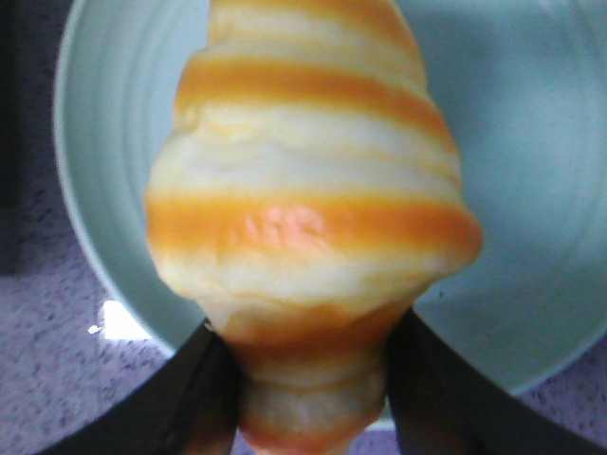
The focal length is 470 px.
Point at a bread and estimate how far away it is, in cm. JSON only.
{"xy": [306, 208], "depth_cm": 7.5}
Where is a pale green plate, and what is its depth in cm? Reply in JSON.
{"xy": [517, 66], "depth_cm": 16.3}
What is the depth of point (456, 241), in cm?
8.5
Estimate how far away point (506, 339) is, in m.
0.16
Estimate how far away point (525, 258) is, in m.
0.16
